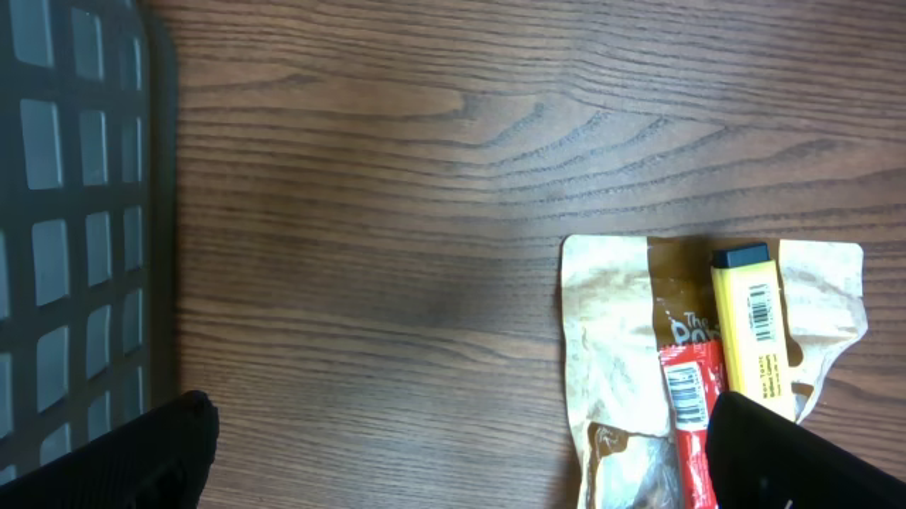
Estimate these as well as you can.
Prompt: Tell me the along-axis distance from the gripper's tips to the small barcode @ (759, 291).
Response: around 10.4 centimeters

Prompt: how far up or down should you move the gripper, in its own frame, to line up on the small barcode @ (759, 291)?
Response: down by 3.1 centimeters

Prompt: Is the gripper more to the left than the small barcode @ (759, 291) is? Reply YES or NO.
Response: YES

